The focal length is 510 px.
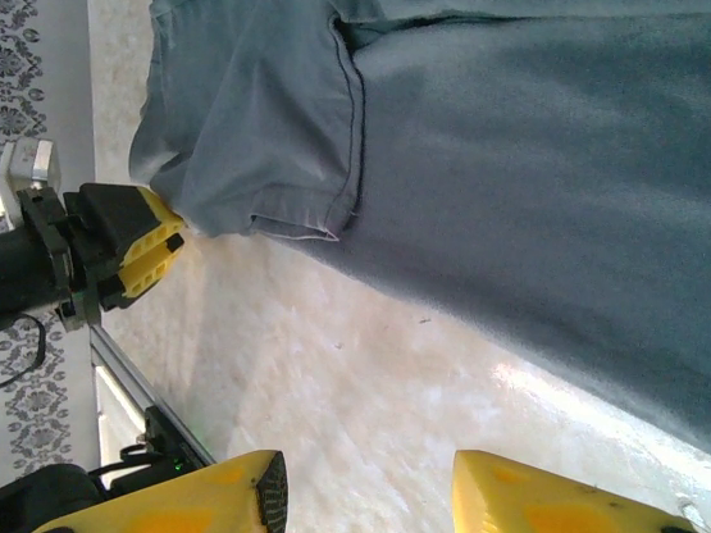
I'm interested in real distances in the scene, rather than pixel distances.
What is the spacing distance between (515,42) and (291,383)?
0.774 ft

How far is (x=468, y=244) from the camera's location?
8.28 inches

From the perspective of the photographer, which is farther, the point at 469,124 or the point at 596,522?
the point at 469,124

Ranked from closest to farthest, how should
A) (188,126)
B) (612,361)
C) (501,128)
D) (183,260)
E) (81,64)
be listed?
(612,361), (501,128), (188,126), (183,260), (81,64)

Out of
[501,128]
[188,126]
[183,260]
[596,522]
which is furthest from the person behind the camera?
[183,260]

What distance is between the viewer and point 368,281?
0.834ft

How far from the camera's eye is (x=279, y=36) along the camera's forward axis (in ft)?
0.946

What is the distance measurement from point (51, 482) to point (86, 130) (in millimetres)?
399

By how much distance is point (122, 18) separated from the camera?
0.464 metres

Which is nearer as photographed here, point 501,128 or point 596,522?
point 596,522

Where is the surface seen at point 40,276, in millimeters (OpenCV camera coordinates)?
(-195, 6, 313)

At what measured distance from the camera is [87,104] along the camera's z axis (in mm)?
594

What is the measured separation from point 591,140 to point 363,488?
220 millimetres

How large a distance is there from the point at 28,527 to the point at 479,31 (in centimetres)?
43.3

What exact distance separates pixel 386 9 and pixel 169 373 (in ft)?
1.292

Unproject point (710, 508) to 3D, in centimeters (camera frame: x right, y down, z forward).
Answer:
(11.3, 7.6, 15.3)

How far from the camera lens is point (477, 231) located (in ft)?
0.677

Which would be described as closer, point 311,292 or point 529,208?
point 529,208

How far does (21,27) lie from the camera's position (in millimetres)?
536

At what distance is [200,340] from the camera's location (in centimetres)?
42.4

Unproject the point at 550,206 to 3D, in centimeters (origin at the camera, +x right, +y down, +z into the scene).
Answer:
(7.1, -2.2, 18.2)

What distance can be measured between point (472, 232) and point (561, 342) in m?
0.056

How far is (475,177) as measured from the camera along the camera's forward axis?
20.4 centimetres
